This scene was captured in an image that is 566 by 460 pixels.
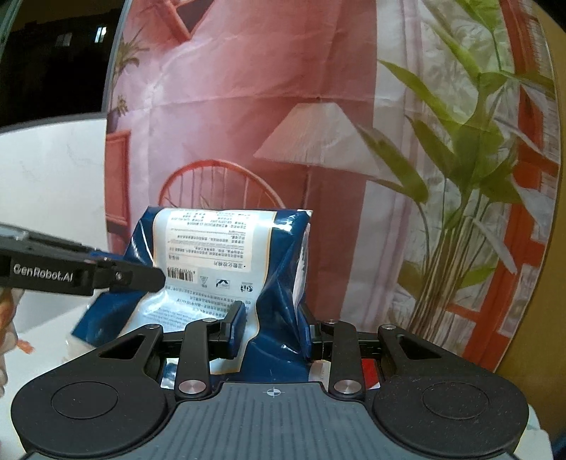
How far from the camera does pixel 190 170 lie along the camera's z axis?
0.611 m

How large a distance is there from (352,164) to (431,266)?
239 mm

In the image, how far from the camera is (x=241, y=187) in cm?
55.8

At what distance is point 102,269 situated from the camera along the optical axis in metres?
0.168

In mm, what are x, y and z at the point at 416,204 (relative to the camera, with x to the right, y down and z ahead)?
(258, -72, 411)

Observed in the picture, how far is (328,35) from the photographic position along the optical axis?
0.384 m

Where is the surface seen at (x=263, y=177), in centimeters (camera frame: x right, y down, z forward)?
(-1.3, -13.9, 52.9)

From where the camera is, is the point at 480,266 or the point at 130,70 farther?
the point at 130,70

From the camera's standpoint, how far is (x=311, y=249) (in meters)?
0.525

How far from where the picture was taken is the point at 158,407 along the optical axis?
46 mm

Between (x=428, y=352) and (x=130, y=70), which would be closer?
(x=428, y=352)

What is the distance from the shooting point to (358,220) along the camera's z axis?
0.469 m

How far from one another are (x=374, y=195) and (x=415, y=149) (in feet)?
0.381

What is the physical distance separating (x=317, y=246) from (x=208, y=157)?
31.7cm

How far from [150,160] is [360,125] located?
0.561 metres

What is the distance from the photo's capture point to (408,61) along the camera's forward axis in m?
0.339

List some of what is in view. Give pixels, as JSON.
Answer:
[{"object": "packet", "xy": [219, 248]}]

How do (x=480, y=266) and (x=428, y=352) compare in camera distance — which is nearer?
(x=428, y=352)
